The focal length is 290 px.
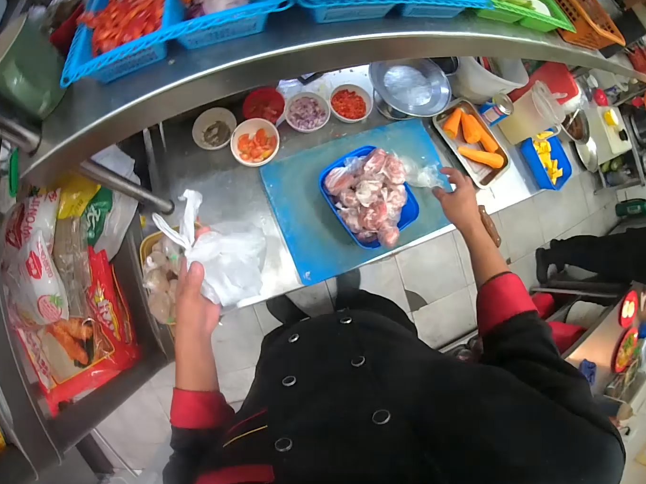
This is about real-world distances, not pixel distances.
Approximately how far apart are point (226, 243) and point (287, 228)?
0.883 ft

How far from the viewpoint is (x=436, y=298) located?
1.608m

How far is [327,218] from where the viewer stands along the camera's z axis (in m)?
0.673

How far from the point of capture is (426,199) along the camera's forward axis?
70.0 centimetres

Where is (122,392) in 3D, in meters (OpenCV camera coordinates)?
(-0.385, 0.289, 0.406)

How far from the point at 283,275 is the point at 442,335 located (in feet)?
4.328

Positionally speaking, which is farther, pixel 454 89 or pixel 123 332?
pixel 454 89

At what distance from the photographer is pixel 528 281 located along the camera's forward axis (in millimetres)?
1721

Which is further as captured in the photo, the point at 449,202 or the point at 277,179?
the point at 277,179

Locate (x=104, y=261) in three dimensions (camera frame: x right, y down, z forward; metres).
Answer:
(-0.433, 0.040, 0.459)

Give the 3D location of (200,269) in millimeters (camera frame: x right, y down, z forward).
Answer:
(-151, 35, 338)

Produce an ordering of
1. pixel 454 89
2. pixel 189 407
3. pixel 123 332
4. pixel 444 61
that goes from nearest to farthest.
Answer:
pixel 189 407 → pixel 123 332 → pixel 444 61 → pixel 454 89

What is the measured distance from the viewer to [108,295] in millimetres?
450

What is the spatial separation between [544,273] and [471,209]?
186.7cm

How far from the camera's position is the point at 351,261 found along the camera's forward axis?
2.201ft

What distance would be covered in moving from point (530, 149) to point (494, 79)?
268 mm

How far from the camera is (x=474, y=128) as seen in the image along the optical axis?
72.9 centimetres

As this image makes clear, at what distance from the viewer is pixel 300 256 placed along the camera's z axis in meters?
0.656

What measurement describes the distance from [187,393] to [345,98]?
0.724 metres

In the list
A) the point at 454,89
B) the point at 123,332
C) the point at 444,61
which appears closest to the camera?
the point at 123,332

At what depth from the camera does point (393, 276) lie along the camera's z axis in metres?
1.547

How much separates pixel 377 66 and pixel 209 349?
66.5 centimetres

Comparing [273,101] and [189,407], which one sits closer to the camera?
[189,407]
